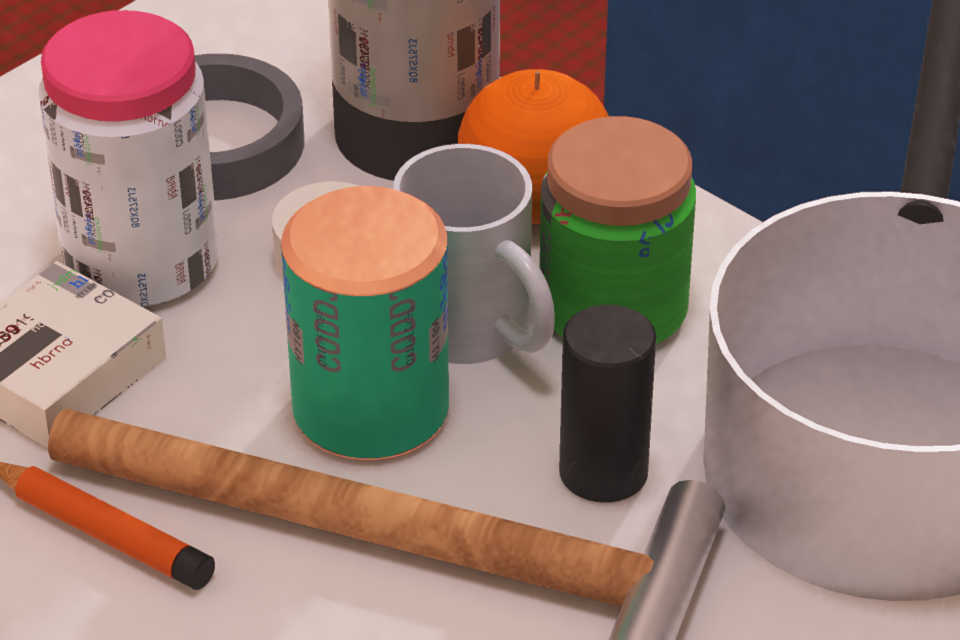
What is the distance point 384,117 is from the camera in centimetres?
133.7

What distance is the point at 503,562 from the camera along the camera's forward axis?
1140mm

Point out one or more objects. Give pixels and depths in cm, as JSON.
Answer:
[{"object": "mug", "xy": [484, 253], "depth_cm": 121.4}, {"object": "marker", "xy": [110, 525], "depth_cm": 115.9}]

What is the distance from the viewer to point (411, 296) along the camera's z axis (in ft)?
3.762

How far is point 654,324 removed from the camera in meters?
1.251

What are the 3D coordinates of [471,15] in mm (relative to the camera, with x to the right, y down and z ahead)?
(-4, -152, 1305)

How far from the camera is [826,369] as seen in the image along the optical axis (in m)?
1.250

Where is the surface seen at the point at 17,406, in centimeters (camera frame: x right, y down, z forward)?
(-21.5, 4.0, 121.1)

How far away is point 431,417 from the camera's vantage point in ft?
3.958

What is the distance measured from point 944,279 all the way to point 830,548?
165 mm

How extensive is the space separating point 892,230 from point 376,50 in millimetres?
278

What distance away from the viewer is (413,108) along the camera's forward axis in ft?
4.362

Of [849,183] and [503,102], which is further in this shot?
[849,183]

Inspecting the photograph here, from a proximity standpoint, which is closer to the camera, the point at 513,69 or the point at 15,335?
the point at 15,335

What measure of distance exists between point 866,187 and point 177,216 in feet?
2.216

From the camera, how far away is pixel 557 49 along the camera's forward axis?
8.636 ft

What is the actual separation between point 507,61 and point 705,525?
1511 millimetres
